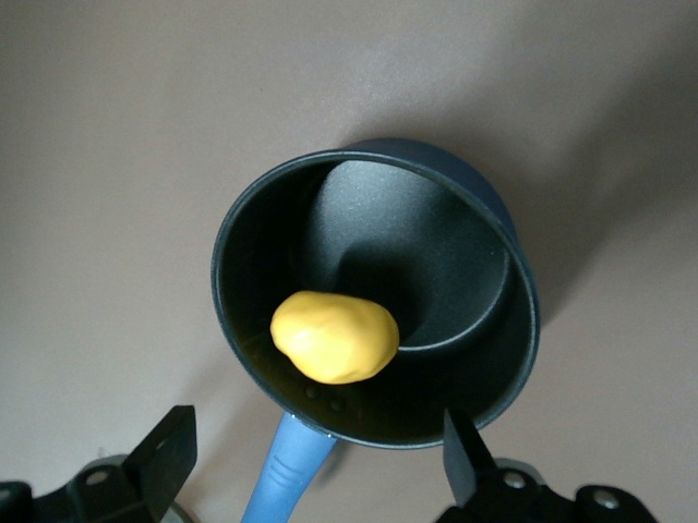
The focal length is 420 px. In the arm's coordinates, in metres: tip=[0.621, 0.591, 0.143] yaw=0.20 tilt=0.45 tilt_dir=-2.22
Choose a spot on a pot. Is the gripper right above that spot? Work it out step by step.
Pot: at (420, 245)
Going straight down, the gripper lands at: (402, 276)
Gap right in the picture ≈ 0.011 m
Gap up in the picture ≈ 0.022 m
Picture right, in the arm's axes = (cos(yaw), sin(yaw)) = (cos(0.20), sin(0.20)) = (0.980, 0.199)
Picture up, in the arm's axes = (-sin(yaw), cos(yaw)) = (-0.199, 0.980)
Move = gap right × picture right + gap up × picture up = 0.011 × (0.980, 0.199) + 0.022 × (-0.199, 0.980) = (0.006, 0.024) m
Target = tip + move = (0.621, 0.591) + (0.006, 0.024) = (0.627, 0.615) m
Length of the move = √(0.006² + 0.024²) = 0.025 m
Lined up (within 0.02 m)? 0.025 ≥ 0.02, so no
